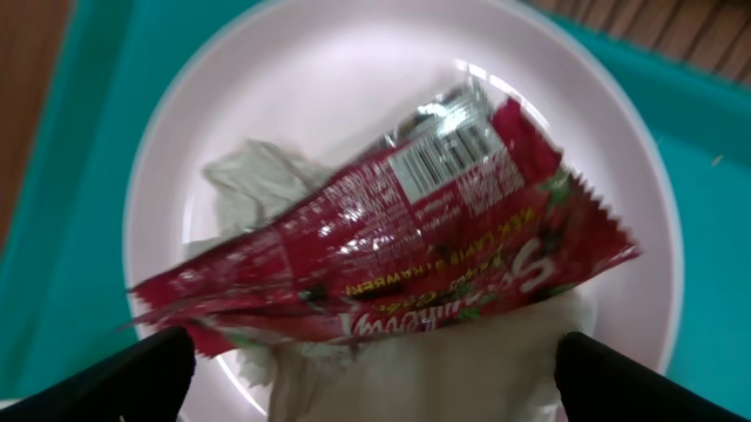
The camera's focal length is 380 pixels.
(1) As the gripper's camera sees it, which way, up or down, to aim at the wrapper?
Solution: Up.
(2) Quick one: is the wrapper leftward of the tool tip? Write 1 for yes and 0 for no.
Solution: 0
